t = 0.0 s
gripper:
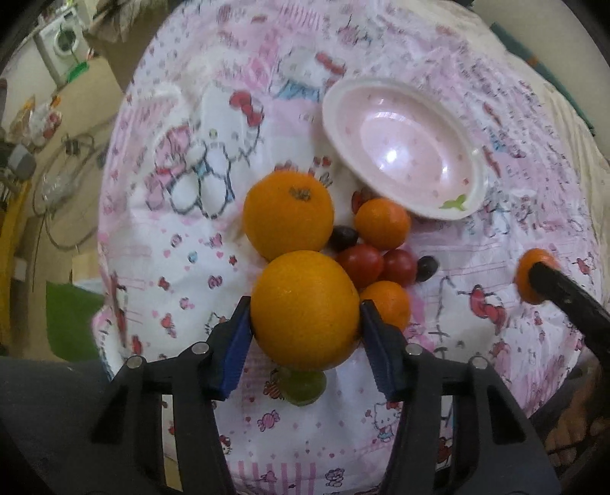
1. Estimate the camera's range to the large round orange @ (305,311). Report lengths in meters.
The large round orange @ (305,311) sits 0.093 m from the camera.
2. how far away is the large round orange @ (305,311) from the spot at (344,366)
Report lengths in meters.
The straight-line distance between the spot at (344,366) and the large round orange @ (305,311) is 0.083 m.
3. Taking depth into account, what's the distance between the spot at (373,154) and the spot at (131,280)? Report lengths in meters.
The distance separating the spot at (373,154) and the spot at (131,280) is roughly 0.240 m.
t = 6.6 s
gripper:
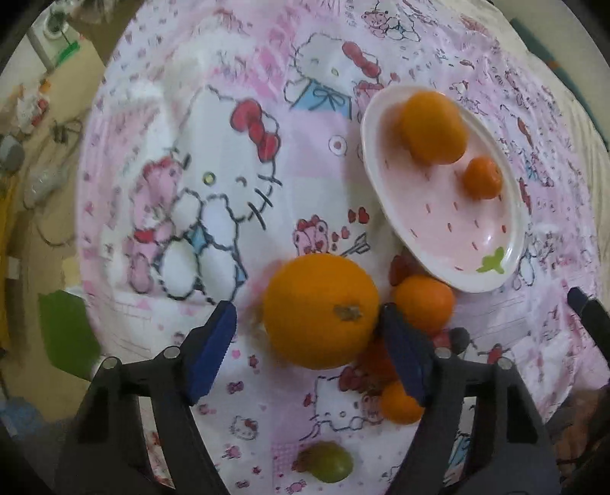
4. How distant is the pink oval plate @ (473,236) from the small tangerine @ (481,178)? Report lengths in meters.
A straight line from the small tangerine @ (481,178) to the pink oval plate @ (473,236) would be 0.056 m long.
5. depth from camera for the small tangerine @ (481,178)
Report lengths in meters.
The distance between the lens and the small tangerine @ (481,178) is 0.166 m.
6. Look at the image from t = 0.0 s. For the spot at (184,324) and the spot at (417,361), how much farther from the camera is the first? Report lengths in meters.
From the camera, the spot at (184,324) is more distant than the spot at (417,361) by 0.061 m.
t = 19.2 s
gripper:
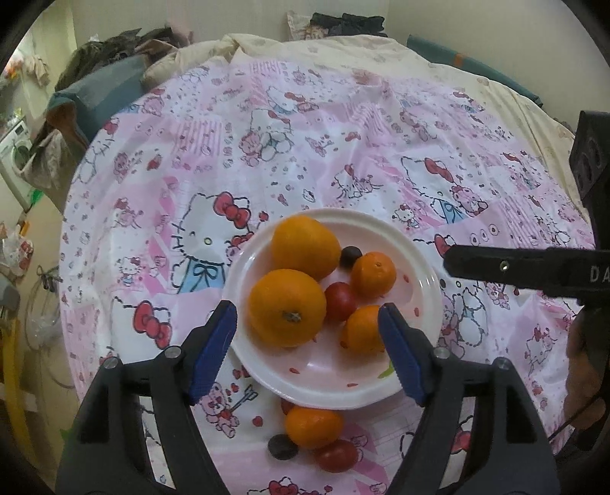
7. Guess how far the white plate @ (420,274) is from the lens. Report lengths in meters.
The distance between the camera and the white plate @ (420,274) comes out to 0.214 m.
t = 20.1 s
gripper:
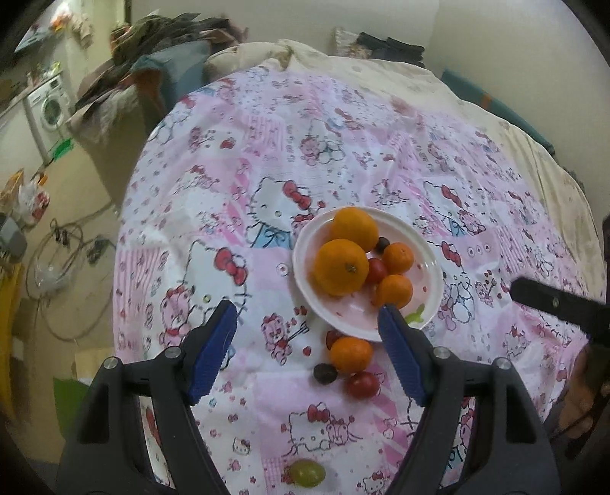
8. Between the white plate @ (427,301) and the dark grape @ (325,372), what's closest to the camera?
Looking at the white plate @ (427,301) and the dark grape @ (325,372), the camera sits closer to the dark grape.
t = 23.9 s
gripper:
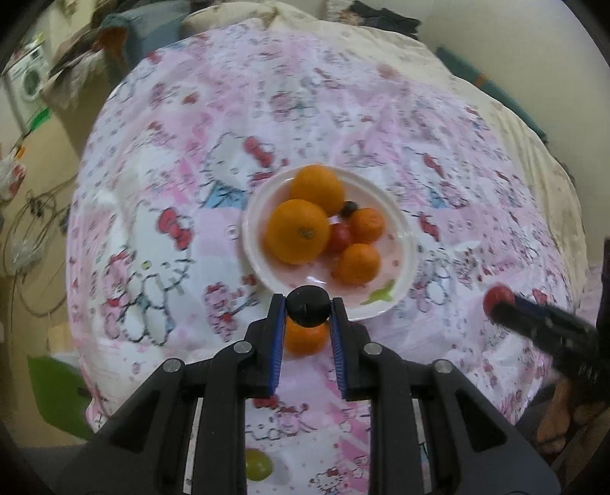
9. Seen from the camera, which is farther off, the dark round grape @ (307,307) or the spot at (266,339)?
Of the dark round grape @ (307,307) and the spot at (266,339), the one sitting further away is the dark round grape @ (307,307).
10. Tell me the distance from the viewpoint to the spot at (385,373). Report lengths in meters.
The depth of the spot at (385,373) is 0.064 m.
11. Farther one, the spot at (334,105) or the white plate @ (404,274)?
Seen from the camera, of the spot at (334,105) and the white plate @ (404,274) the further one is the spot at (334,105).
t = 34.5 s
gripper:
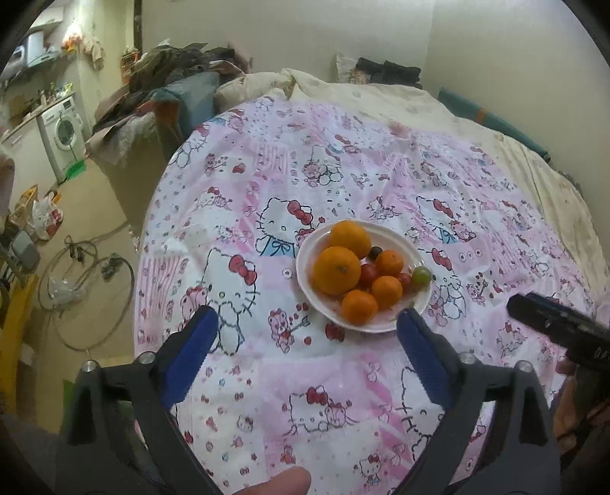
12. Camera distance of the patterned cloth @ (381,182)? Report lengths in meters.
The patterned cloth @ (381,182) sits 0.484 m from the camera.
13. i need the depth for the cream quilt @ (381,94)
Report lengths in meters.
Seen from the camera, the cream quilt @ (381,94) lies at a depth of 1.079 m.
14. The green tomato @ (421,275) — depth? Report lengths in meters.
By my estimate, the green tomato @ (421,275) is 0.297 m from the camera.
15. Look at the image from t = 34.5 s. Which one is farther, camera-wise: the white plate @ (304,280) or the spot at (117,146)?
Comparing the spot at (117,146) and the white plate @ (304,280), the more distant object is the spot at (117,146).
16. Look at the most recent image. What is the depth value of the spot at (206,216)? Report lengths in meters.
The spot at (206,216) is at a depth of 0.342 m.
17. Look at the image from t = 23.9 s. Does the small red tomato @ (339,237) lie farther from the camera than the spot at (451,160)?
no
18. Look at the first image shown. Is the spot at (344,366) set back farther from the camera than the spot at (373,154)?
no
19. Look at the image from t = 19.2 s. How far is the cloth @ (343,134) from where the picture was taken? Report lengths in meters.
Relative to the camera, the cloth @ (343,134) sits at a depth of 0.371 m.
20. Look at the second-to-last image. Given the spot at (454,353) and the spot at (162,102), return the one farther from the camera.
Looking at the spot at (454,353) and the spot at (162,102), the one further back is the spot at (162,102).
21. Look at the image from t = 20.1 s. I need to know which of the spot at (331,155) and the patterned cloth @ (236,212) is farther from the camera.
Comparing the patterned cloth @ (236,212) and the spot at (331,155), the more distant object is the spot at (331,155).
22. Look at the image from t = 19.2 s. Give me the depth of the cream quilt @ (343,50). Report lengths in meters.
From where the picture was taken, the cream quilt @ (343,50) is about 0.829 m away.
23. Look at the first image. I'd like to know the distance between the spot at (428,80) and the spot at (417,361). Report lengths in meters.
Measured in 3D, the distance from the spot at (428,80) to the spot at (417,361) is 0.411 m.
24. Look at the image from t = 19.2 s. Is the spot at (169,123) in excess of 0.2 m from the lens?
yes
